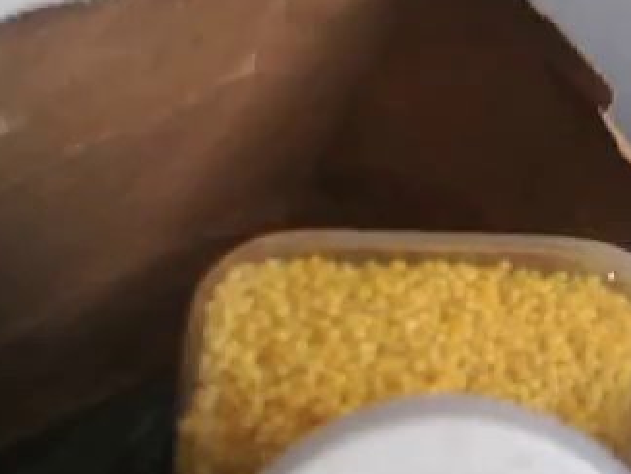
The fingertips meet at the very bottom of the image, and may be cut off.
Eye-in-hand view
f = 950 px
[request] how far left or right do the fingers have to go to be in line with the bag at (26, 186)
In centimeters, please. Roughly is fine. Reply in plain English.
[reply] Maybe 8 centimetres left.
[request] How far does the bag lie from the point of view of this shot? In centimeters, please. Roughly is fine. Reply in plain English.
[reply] The depth is 20 centimetres.
